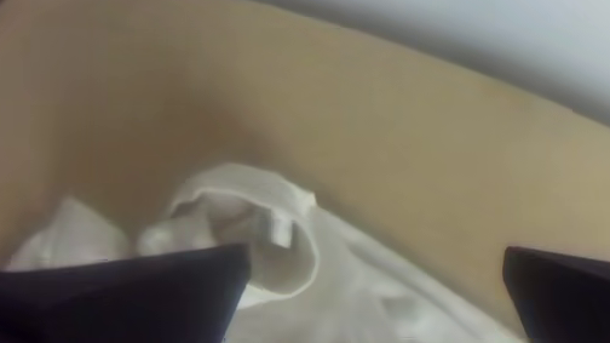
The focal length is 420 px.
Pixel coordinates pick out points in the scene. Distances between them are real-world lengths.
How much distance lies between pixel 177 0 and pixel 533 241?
358 millimetres

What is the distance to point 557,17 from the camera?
1.013ft

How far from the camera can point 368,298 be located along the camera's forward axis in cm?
19.1

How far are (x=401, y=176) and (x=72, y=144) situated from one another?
23.3cm

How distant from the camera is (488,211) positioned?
0.23m

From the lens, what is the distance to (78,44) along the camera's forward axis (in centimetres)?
33.6

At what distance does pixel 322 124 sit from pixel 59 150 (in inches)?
7.66

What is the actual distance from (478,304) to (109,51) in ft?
1.11

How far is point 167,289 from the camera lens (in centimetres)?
7.6

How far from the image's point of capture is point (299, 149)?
25.9 centimetres

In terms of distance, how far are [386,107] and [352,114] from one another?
24 mm

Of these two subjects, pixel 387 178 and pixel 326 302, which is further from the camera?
pixel 387 178

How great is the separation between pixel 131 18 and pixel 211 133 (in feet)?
0.58

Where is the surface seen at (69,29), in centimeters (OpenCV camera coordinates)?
(-24.2, -13.4, 35.1)

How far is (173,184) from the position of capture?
0.25m

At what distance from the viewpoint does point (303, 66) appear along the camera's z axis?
29.9cm

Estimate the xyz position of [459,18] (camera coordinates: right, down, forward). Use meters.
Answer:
(0.148, -0.151, 0.368)

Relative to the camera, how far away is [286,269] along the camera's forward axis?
7.89 inches

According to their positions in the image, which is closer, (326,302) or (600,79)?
(326,302)

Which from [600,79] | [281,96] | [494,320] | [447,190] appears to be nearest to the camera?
[494,320]

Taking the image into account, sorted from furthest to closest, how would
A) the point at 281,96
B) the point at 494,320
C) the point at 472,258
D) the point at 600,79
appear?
the point at 600,79
the point at 281,96
the point at 472,258
the point at 494,320

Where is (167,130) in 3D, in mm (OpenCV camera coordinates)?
(-94, -27, 273)

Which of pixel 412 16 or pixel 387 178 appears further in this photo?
pixel 412 16
